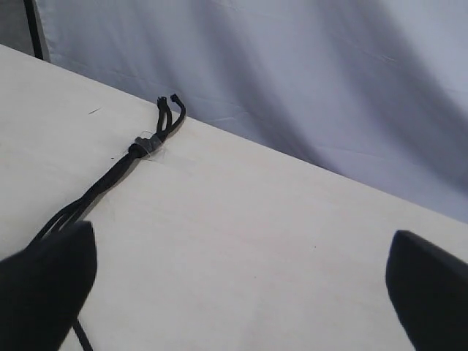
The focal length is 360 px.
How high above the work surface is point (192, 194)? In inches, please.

about 0.0 inches

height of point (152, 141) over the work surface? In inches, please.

about 0.6 inches

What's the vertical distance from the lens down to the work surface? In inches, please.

about 14.2 inches

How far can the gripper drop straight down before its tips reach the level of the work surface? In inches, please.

about 10.1 inches

